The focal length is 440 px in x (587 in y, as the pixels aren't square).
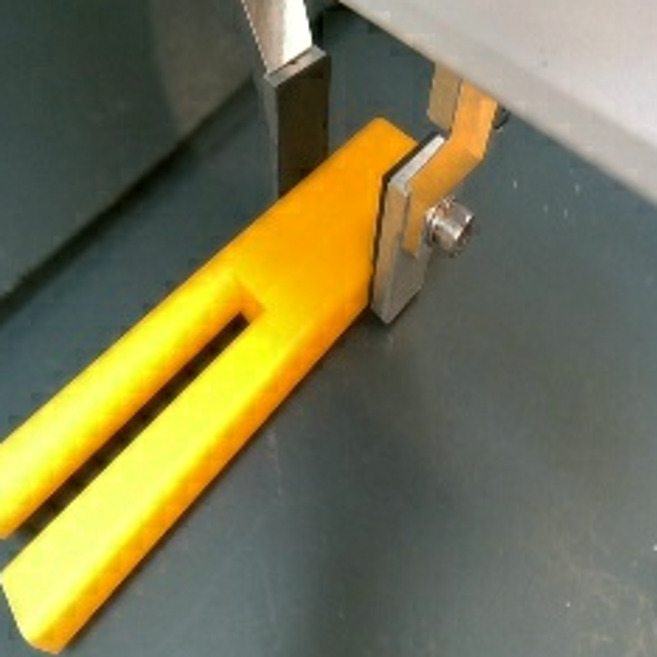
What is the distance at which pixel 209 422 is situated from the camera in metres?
0.113

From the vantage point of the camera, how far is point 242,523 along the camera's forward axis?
0.113m

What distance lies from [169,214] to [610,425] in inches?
6.10

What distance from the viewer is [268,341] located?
0.409 feet

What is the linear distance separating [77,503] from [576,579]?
123 mm

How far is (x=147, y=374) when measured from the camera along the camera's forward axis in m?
0.122

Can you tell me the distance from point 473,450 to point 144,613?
0.298ft

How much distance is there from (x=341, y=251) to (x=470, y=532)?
7.1 cm

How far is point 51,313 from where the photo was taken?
142 mm

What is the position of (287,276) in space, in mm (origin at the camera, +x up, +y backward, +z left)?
(12, -135, 13)

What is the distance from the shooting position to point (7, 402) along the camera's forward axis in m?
0.127

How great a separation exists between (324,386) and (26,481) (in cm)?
8.0

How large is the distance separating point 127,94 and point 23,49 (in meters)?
0.032

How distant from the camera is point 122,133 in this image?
157 mm

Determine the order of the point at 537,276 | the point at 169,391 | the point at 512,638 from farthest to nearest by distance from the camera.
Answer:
1. the point at 537,276
2. the point at 169,391
3. the point at 512,638

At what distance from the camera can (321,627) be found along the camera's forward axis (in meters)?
0.103

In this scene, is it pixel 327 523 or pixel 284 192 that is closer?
pixel 327 523

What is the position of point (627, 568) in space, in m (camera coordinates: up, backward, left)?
(-0.045, -0.111, -0.075)

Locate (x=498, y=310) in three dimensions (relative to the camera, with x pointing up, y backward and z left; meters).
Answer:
(0.005, -0.147, -0.056)

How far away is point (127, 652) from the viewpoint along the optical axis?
9.9cm

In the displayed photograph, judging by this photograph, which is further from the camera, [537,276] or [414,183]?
[537,276]

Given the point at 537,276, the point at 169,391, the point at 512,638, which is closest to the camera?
the point at 512,638
